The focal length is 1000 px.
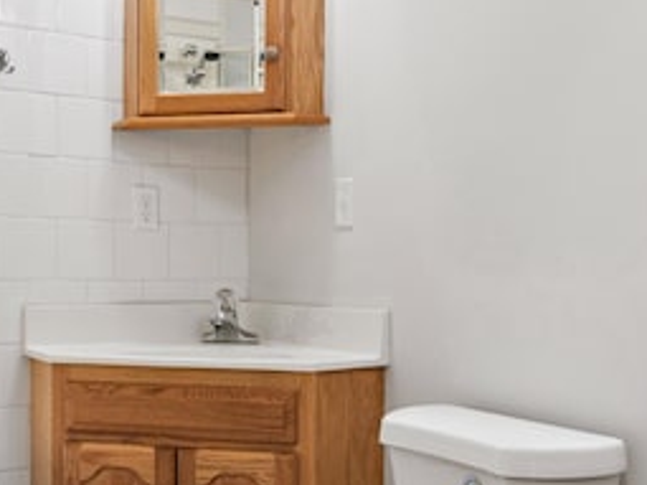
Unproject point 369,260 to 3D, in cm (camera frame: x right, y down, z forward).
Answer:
(11, 4, 241)

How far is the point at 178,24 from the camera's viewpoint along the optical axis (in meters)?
2.61

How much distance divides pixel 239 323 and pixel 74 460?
671 mm

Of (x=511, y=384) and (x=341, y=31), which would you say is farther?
(x=341, y=31)

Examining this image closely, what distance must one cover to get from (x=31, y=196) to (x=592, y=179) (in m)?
1.40

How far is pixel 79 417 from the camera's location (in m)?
2.31

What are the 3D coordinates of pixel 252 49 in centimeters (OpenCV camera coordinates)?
(-18, -49, 256)

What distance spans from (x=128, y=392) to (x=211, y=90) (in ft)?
2.66

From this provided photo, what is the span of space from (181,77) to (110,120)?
0.77 feet

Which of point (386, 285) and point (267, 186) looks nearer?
point (386, 285)

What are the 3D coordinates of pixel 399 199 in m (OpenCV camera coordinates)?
(0.17, -0.10, 2.33)

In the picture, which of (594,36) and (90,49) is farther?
(90,49)

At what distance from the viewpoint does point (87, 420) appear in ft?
7.55

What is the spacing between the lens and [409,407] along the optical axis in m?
2.21

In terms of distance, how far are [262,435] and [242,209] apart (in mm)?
846

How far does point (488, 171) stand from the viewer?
2.10m

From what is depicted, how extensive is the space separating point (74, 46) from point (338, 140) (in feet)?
2.43

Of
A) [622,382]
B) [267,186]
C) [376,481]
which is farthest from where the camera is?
[267,186]

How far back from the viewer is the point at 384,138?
93.5 inches

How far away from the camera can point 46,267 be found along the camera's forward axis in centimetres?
255

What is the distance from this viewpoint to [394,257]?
7.68ft

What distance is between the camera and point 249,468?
2.21 m

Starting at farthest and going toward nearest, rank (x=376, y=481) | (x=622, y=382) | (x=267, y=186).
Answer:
(x=267, y=186), (x=376, y=481), (x=622, y=382)
